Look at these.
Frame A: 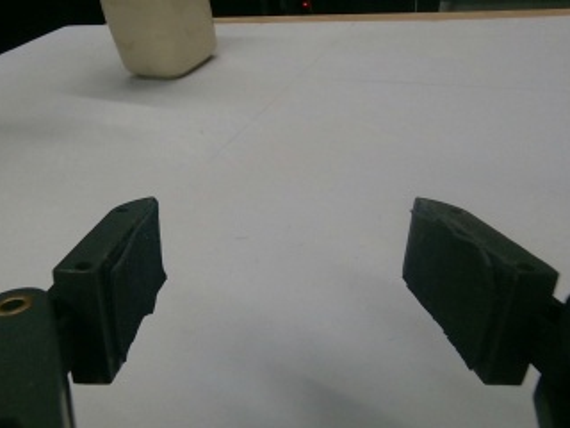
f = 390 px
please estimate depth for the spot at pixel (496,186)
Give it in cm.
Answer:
About 19.7 centimeters.
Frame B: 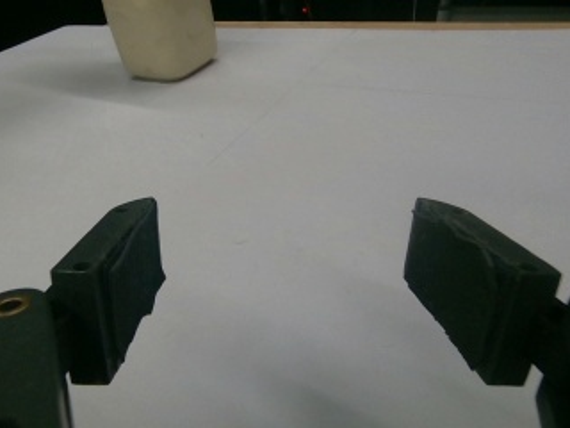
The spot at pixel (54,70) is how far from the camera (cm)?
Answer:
About 43.9 centimeters.
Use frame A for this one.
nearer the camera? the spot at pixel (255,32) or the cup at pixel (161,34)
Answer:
The cup at pixel (161,34).
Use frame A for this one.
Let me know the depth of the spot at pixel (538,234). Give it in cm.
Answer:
About 17.1 centimeters.
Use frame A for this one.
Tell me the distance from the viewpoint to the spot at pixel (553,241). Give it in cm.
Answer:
About 16.8 centimeters.
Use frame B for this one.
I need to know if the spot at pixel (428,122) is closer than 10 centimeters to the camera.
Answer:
No.
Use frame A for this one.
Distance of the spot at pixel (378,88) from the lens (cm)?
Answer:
About 29.3 centimeters.
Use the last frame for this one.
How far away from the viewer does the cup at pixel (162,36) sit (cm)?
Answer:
About 33.3 centimeters.
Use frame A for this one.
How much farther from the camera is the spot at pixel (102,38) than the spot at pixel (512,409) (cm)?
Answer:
About 40.1 centimeters.
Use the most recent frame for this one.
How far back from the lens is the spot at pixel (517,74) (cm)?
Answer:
About 29.8 centimeters.
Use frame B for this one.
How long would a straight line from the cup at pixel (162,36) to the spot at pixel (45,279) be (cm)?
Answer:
About 24.3 centimeters.
